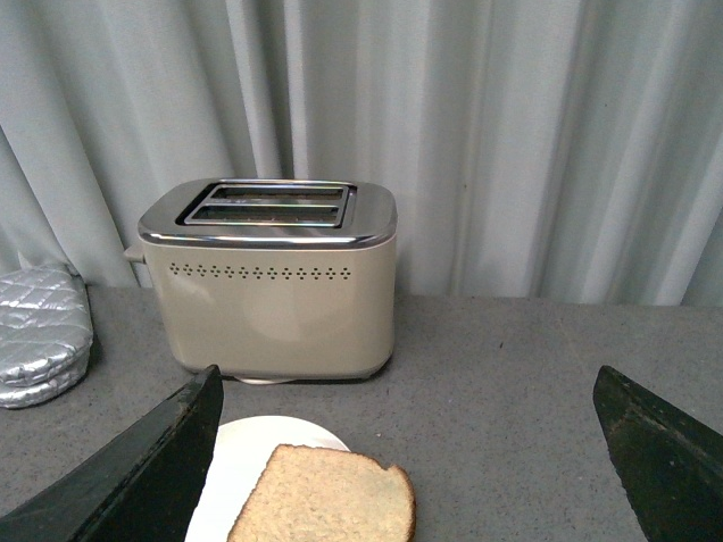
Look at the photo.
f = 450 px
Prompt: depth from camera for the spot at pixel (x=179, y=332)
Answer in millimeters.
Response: 468 mm

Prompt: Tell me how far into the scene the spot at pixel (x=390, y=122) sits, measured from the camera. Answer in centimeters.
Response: 57.2 cm

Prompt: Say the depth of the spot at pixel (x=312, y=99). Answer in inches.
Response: 21.7 in

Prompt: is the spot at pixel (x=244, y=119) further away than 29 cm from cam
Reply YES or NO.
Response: YES

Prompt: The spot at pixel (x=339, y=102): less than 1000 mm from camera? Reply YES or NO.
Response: YES

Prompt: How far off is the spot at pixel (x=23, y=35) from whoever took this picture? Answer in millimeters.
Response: 505 mm

